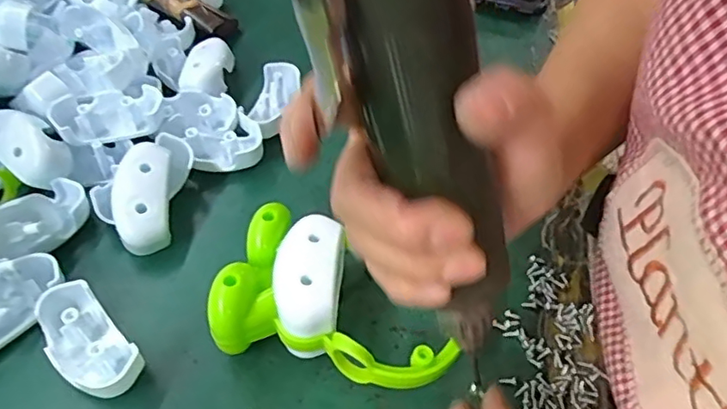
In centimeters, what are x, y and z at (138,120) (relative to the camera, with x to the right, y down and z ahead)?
(-14.6, -5.5, 37.4)

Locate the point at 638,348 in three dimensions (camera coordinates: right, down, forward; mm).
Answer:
(114, 60, 238)

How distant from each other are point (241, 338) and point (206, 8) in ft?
0.973

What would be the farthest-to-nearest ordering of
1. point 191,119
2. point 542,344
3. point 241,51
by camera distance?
point 241,51
point 191,119
point 542,344

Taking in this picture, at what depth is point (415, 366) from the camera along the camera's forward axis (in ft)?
0.909

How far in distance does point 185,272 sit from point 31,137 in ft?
0.408

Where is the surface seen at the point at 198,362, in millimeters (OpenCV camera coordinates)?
(-88, 84, 305)

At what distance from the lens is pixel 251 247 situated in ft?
0.997

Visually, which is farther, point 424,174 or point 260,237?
point 260,237

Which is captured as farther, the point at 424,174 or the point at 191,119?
the point at 191,119

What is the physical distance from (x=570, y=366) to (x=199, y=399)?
192 millimetres

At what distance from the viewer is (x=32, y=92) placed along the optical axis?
35.7 centimetres

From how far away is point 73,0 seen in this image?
0.427 meters

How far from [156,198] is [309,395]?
0.143 m

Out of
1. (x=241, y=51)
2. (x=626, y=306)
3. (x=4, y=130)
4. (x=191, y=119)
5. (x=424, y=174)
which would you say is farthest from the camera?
(x=241, y=51)

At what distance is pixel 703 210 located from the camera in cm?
17.2

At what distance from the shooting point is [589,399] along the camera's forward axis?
291mm

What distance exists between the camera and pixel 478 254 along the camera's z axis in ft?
0.635

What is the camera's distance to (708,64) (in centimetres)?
18.3

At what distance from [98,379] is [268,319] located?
0.093 meters

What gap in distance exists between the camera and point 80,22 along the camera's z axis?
0.394 m

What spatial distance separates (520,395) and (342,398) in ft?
0.298

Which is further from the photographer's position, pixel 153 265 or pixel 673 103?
pixel 153 265
